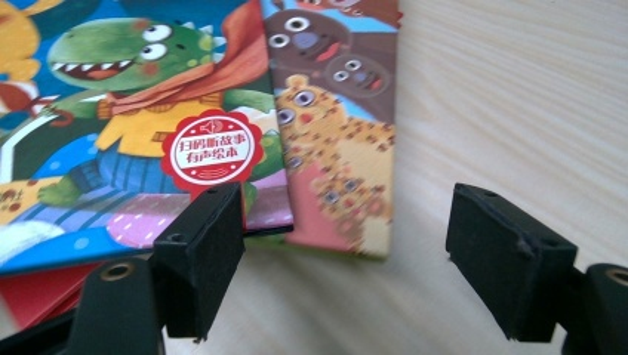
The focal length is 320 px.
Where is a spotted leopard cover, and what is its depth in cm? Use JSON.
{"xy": [336, 159], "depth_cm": 12.8}
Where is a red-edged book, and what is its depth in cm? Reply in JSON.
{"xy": [37, 292], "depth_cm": 10.0}
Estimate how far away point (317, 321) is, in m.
0.123
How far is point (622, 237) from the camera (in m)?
0.139
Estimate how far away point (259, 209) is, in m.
0.108
